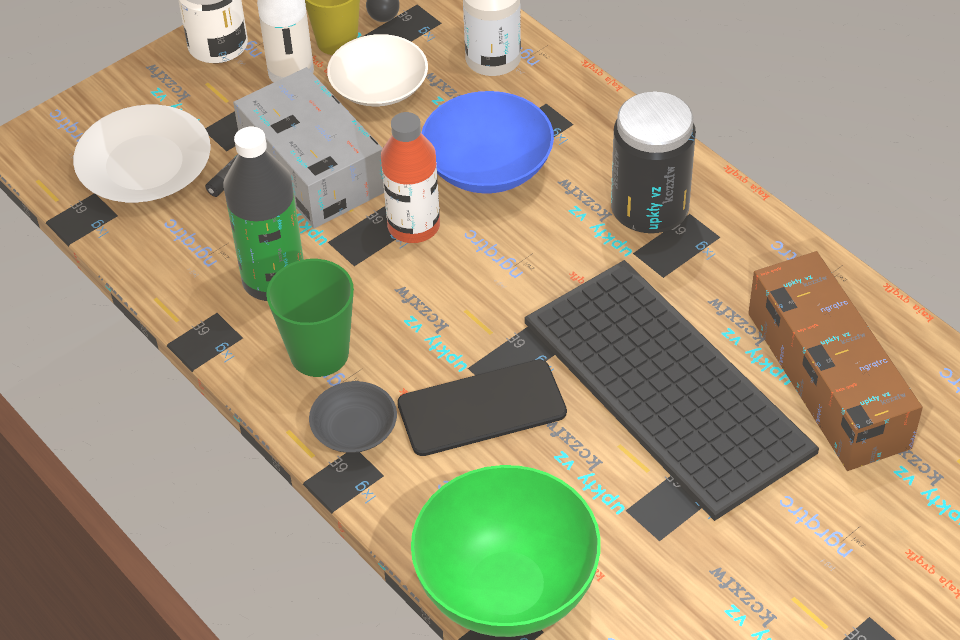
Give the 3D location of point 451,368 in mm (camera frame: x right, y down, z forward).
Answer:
(-29, 49, 1889)

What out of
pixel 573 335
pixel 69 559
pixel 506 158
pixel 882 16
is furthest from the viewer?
pixel 882 16

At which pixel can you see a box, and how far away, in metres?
(315,145), 2.001 metres

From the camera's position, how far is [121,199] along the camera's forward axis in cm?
202.5

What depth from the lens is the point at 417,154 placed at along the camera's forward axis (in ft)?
6.271

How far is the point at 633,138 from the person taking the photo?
6.228ft

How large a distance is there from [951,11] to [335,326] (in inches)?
67.39

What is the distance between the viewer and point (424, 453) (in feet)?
5.958

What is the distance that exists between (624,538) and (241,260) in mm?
492

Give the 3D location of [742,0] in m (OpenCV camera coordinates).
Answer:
(0.447, -0.544, 3.187)

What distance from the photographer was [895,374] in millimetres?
1782

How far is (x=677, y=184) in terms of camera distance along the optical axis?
1.942m

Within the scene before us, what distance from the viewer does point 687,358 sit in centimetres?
186.7

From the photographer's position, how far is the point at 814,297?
72.67 inches

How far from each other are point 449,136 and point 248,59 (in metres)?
0.281

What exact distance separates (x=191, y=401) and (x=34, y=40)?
2.772ft

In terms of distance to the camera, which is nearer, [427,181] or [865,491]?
[865,491]

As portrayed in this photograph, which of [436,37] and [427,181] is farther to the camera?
[436,37]
